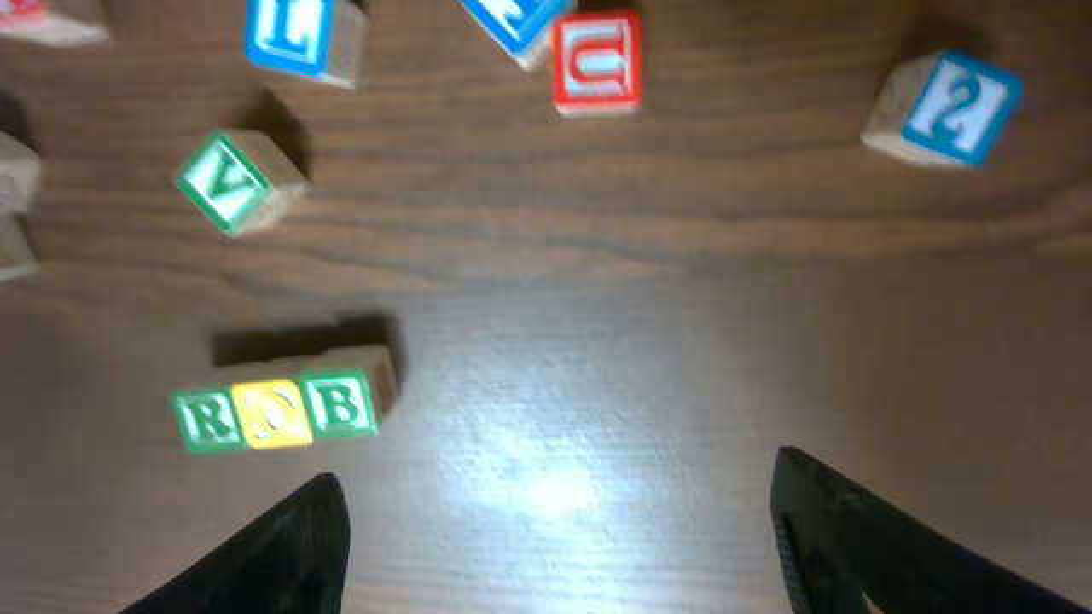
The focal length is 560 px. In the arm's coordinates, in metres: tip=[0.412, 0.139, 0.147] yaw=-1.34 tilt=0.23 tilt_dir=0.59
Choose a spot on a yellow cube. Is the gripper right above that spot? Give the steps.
Yellow cube: pixel (270, 408)
Where the gripper would land: (570, 310)
Gap right in the image ≈ -0.128 m
Gap up in the image ≈ -0.041 m
Image right, in the arm's axes = (cos(yaw), sin(yaw)) = (cos(-1.34), sin(-1.34)) = (0.229, -0.973)
Image up, in the arm's axes = (-sin(yaw), cos(yaw)) = (0.973, 0.229)
Move = gap right × image right + gap up × image up = -0.128 × (0.229, -0.973) + (-0.041) × (0.973, 0.229) = (-0.069, 0.115) m
New position = tip + move = (0.412, 0.139) + (-0.069, 0.115) = (0.343, 0.254) m
Length of the move = √((-0.069)² + 0.115²) = 0.134 m
Lined up (within 0.02 m)? 0.134 ≥ 0.02, so no
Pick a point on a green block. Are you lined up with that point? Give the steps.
Green block: pixel (207, 417)
Where the gripper would land: (570, 310)
Gap right in the image ≈ -0.157 m
Gap up in the image ≈ -0.046 m
Image right, in the arm's axes = (cos(yaw), sin(yaw)) = (cos(-1.34), sin(-1.34)) = (0.229, -0.973)
Image up, in the arm's axes = (-sin(yaw), cos(yaw)) = (0.973, 0.229)
Move = gap right × image right + gap up × image up = -0.157 × (0.229, -0.973) + (-0.046) × (0.973, 0.229) = (-0.081, 0.142) m
New position = tip + move = (0.412, 0.139) + (-0.081, 0.142) = (0.331, 0.281) m
Length of the move = √((-0.081)² + 0.142²) = 0.163 m
Lined up (within 0.02 m)? 0.163 ≥ 0.02, so no
